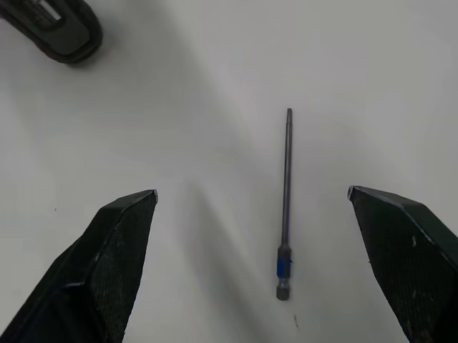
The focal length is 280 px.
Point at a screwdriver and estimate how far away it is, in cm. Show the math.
Pixel: (283, 254)
Edge pixels: (283, 300), (287, 109)
Span in the image = sqrt((287 - 283)^2 + (300 - 109)^2) = 191 px
Actual span: about 9.6 cm
Depth = focal length * actual span / span in the image = 280 * 9.6 / 191 = 14.1 cm
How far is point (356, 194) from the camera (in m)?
0.098
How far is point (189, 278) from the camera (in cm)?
13.8
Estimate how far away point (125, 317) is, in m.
0.071
